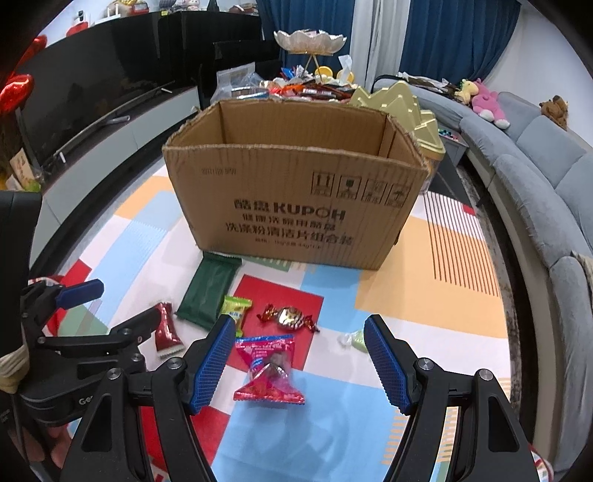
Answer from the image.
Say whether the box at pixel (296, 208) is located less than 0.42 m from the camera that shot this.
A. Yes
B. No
A.
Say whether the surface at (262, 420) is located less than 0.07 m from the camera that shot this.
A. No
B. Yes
A.
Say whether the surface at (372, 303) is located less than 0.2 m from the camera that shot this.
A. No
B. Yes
A.
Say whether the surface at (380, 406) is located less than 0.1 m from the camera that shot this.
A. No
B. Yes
A.
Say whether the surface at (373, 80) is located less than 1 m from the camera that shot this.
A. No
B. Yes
A.
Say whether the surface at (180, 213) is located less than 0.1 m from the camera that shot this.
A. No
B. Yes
A.
